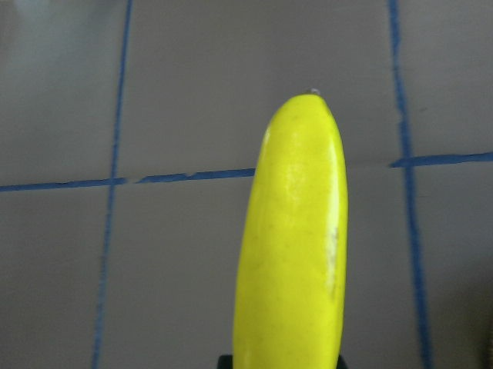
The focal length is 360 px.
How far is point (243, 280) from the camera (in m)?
0.13
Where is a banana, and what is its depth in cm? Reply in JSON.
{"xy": [291, 268], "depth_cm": 11.9}
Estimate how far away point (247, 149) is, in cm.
45.1
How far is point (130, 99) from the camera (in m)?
0.55
